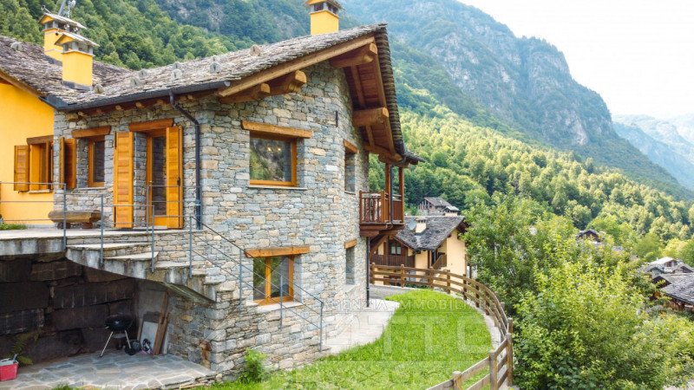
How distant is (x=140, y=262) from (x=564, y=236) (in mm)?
16972

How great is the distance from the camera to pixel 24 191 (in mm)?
11953

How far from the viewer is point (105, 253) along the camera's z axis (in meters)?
7.57

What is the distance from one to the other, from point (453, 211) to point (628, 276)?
36899 millimetres

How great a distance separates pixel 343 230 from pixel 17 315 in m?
7.01

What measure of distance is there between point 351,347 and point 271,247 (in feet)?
9.75

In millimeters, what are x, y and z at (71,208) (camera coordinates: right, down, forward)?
(-6283, 307, 11070)

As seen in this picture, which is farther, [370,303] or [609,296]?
[370,303]

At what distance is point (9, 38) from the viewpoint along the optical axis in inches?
546

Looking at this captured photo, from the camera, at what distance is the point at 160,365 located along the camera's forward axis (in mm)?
9086

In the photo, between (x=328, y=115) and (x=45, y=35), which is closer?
(x=328, y=115)

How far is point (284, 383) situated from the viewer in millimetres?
8562

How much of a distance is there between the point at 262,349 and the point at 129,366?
2.44 m

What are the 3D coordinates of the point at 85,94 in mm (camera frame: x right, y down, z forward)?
(-5975, -2289, 11086)

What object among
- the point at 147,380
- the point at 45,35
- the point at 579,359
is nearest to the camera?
the point at 147,380

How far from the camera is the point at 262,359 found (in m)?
9.14

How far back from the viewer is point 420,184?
76250 mm

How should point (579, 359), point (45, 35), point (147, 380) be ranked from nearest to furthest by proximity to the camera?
point (147, 380) < point (579, 359) < point (45, 35)

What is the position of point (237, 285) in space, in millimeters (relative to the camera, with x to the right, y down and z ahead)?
(-2201, 1818, 9734)

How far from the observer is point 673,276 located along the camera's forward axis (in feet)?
130

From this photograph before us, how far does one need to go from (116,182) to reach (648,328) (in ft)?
40.7

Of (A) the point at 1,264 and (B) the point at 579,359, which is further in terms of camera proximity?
(B) the point at 579,359

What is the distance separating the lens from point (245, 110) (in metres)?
9.81
